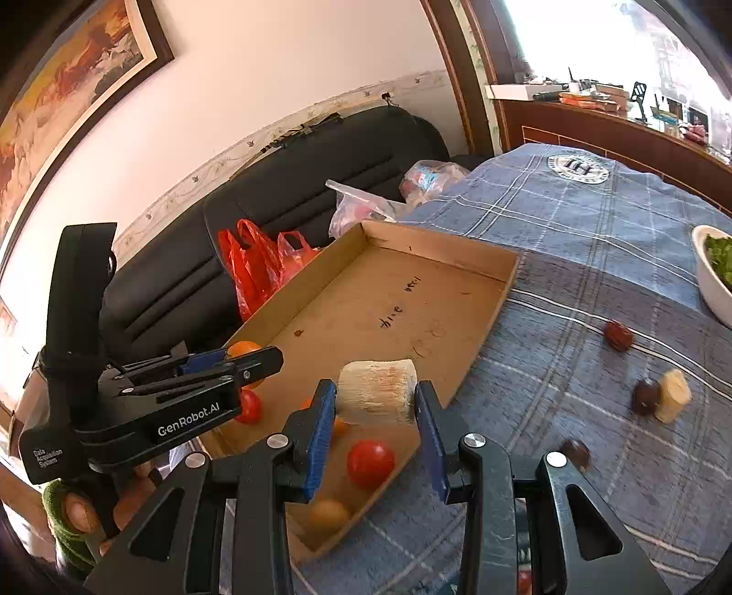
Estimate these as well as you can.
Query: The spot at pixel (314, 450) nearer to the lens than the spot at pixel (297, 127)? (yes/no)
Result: Yes
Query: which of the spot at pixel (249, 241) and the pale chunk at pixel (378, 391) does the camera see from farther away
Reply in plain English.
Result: The spot at pixel (249, 241), I'd say.
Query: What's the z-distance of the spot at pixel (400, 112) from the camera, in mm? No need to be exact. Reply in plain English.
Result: It's about 975 mm away.
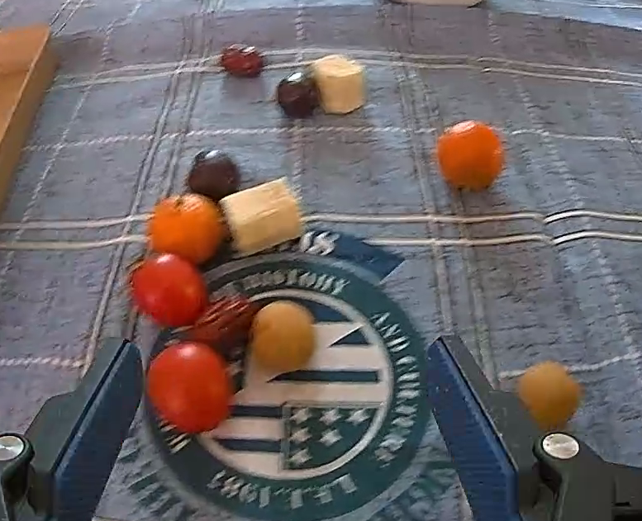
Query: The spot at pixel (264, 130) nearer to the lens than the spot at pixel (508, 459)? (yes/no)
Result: No
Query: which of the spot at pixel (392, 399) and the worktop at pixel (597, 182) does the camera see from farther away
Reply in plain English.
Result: The worktop at pixel (597, 182), I'd say.
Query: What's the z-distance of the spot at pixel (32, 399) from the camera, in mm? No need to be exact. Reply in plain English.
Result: It's about 192 mm away.
